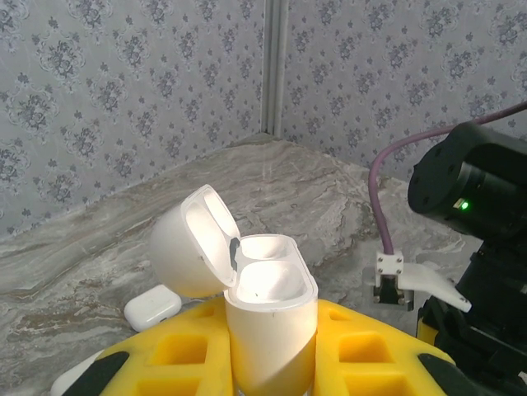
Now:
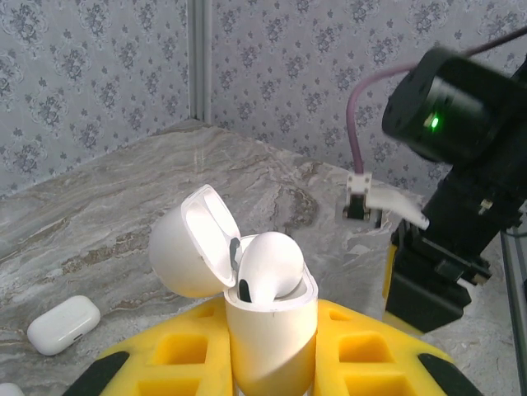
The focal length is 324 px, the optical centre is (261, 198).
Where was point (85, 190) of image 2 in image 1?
[169, 194]
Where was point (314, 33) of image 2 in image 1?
[387, 49]
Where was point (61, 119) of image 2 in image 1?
[153, 131]
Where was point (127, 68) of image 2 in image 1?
[209, 86]
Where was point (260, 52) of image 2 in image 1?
[331, 69]
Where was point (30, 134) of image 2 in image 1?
[128, 143]
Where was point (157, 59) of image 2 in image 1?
[235, 78]
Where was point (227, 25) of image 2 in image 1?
[301, 44]
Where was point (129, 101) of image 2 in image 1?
[209, 116]
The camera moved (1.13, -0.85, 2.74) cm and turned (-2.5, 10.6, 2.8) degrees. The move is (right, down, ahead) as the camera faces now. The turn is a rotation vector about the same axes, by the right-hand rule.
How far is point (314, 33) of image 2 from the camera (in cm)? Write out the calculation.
Same point in image 1: (387, 49)
Lens distortion: small
Without the rotation = (387, 49) rotated by (2.5, -10.6, -2.8) degrees = (316, 35)
Disparity in x = 316 - 314 = 2 px, too small to triangulate
Depth by eye ~ 67.1 cm
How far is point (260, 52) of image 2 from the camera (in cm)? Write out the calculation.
Same point in image 1: (331, 69)
Lens distortion: small
Without the rotation = (331, 69) rotated by (2.5, -10.6, -2.8) degrees = (264, 53)
Disparity in x = 264 - 260 = 4 px, too small to triangulate
Depth by eye ~ 74.5 cm
